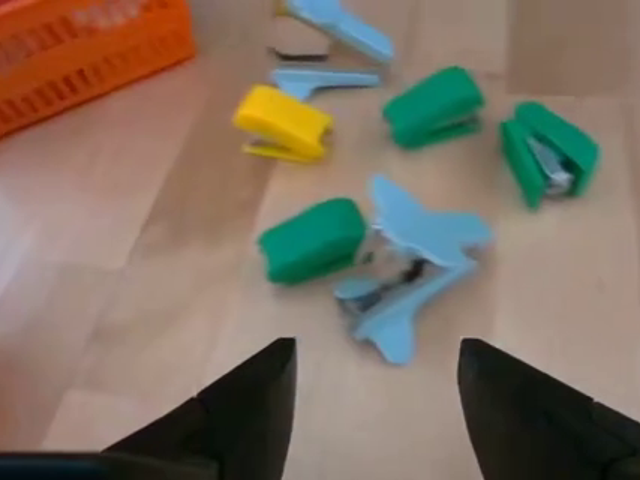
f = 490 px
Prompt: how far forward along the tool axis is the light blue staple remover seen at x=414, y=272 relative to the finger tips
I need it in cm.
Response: 5.5 cm

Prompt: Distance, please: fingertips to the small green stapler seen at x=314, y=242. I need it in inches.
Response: 2.6 in

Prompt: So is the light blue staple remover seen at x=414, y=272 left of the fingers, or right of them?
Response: Right

